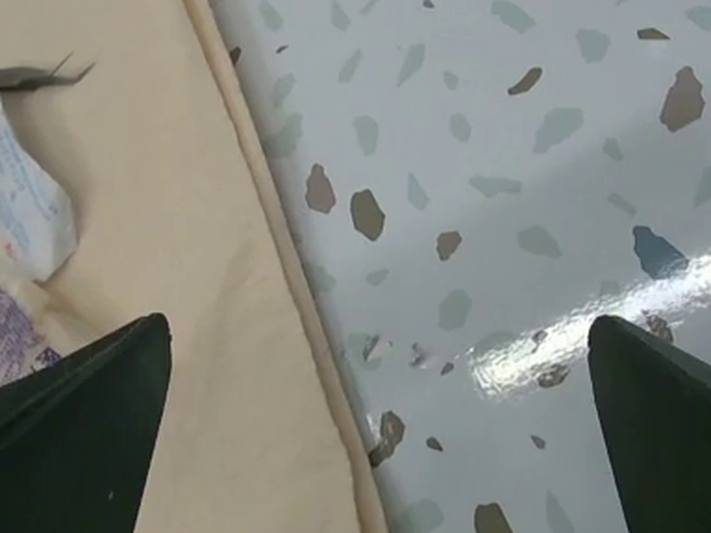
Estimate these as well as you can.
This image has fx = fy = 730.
From where this photo was taken, how far away is the white paper sachet at column 23, row 198 in meters?
~0.320 m
My fingers vs the white paper sachet at column 23, row 198: how far apart, left to right in meters?
Left by 0.159 m
